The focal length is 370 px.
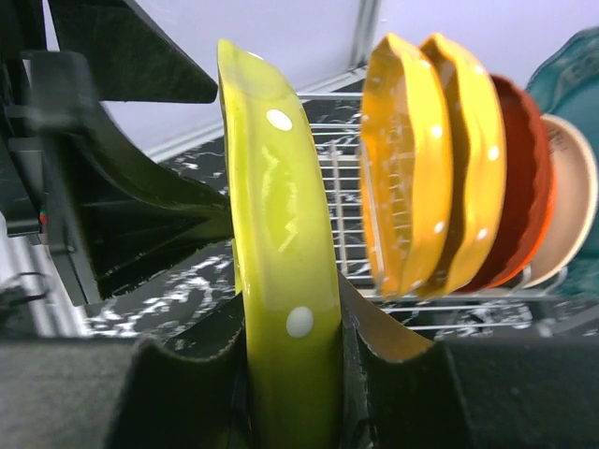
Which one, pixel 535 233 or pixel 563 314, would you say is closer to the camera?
pixel 535 233

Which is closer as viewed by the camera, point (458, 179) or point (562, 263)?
point (458, 179)

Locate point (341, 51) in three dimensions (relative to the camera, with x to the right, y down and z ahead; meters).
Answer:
(0.083, -0.385, 0.794)

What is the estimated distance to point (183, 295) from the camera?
0.51 m

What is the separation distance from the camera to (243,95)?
96 millimetres

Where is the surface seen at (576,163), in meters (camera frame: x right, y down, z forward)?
(0.196, -0.047, 0.260)

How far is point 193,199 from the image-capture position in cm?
13.8

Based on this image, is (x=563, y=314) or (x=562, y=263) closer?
(x=562, y=263)

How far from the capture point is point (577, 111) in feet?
0.97

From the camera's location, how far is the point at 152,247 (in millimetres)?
149

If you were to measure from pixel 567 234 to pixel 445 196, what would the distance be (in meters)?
0.12

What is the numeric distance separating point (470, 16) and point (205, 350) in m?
0.68

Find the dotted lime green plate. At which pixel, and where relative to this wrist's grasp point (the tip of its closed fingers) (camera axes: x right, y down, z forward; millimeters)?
[281, 271], offset (-3, -9, -64)

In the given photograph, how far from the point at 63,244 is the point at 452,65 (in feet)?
0.70

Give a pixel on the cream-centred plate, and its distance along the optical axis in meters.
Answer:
[573,215], 0.253 meters

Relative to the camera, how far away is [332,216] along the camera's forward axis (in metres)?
0.58

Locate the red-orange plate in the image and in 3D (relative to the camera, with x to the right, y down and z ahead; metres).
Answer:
(524,187), at (0.134, -0.025, 0.219)

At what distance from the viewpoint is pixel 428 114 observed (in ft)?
0.65

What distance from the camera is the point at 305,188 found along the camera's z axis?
9.1 centimetres

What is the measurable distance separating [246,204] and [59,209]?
0.07m
